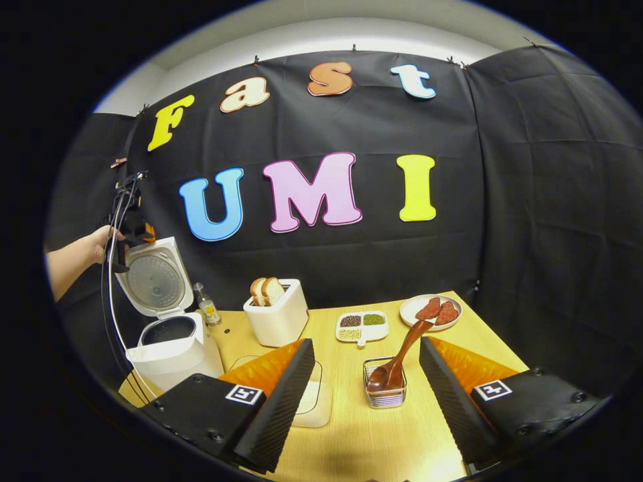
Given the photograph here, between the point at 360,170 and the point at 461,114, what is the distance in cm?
68.8

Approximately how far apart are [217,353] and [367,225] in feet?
2.383

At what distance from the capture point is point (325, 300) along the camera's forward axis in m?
0.879

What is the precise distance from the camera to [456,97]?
0.721 m

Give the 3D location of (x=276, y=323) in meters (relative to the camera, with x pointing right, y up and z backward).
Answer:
(-0.130, -0.249, -0.541)

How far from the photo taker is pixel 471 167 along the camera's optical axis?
2.495ft

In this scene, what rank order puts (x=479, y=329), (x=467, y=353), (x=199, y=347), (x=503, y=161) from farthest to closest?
(x=503, y=161), (x=479, y=329), (x=199, y=347), (x=467, y=353)

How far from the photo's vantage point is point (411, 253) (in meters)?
0.820

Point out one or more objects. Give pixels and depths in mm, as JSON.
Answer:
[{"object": "plate", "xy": [413, 307], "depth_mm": 627}]

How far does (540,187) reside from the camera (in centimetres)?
46.9

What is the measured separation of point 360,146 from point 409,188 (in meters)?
0.277

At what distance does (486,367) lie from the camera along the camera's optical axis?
0.214ft

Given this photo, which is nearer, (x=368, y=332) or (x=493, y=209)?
(x=368, y=332)

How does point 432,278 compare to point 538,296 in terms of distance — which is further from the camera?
point 432,278

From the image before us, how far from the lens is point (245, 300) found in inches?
35.63

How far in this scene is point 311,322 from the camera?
0.683 metres

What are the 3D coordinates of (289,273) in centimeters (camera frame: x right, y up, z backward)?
(-13.7, -14.9, -87.2)

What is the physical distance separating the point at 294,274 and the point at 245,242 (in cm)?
25.6
